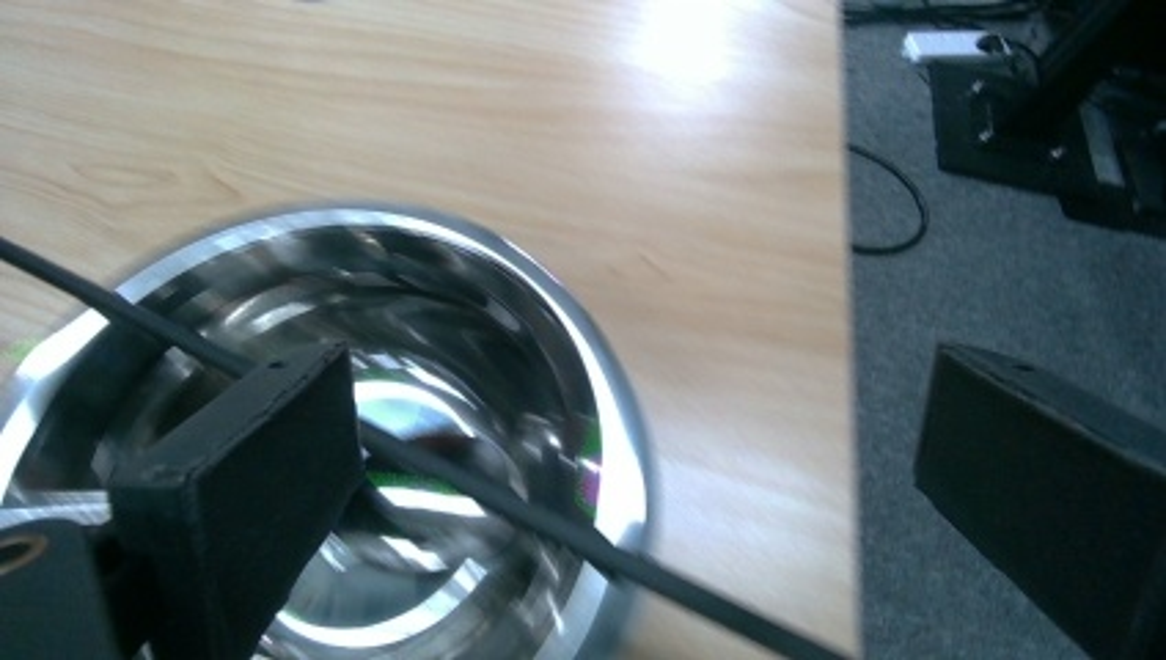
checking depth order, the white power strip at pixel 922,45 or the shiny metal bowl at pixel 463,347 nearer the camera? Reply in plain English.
The shiny metal bowl is closer to the camera.
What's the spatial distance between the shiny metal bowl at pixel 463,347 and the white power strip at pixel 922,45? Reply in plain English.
Roughly 147.5 cm in a straight line.
